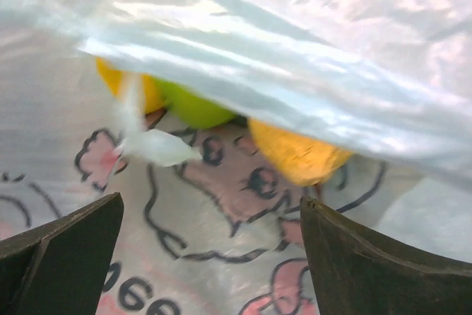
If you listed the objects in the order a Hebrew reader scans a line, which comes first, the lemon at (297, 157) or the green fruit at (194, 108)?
the lemon

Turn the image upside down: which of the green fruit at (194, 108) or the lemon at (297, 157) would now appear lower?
the green fruit

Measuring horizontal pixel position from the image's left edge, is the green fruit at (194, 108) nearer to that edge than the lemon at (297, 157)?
yes

